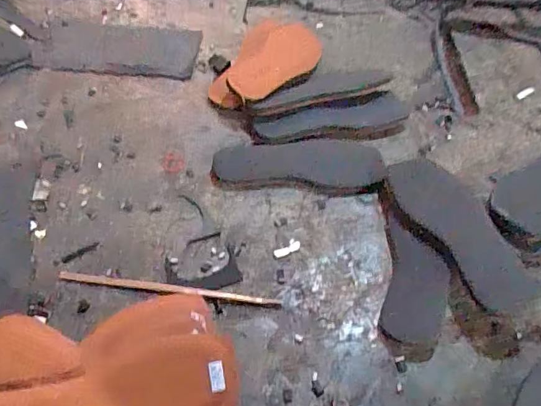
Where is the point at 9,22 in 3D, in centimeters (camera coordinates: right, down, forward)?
(-48.0, -33.3, 82.9)

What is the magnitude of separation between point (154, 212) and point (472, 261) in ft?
1.291

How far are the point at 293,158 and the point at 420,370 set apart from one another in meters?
0.318

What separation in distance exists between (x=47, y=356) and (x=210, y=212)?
10.35 inches

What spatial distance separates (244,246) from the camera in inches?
22.16

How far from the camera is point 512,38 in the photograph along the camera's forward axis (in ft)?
2.850

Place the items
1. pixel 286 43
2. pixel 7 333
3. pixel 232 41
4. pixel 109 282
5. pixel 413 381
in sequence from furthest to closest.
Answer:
pixel 232 41, pixel 286 43, pixel 109 282, pixel 413 381, pixel 7 333

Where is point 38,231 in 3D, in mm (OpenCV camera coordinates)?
(-288, 36, 562)

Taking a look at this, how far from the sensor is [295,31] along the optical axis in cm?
78.0

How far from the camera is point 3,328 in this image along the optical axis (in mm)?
397

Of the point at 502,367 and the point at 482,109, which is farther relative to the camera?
the point at 482,109

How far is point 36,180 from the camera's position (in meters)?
0.609

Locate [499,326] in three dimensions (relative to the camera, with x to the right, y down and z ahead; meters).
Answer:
(0.246, 0.134, 0.504)

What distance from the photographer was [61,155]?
2.136 feet

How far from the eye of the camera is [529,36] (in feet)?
2.862

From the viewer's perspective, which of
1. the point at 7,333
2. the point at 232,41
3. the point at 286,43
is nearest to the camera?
the point at 7,333

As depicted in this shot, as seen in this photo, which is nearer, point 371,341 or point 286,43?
point 371,341

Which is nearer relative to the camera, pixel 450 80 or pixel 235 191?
pixel 235 191

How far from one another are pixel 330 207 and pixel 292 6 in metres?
0.492

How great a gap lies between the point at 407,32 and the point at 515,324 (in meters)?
0.557

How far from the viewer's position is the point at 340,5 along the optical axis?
0.921 meters

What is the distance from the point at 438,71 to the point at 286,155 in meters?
0.341

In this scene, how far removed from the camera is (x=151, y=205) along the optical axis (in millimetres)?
597
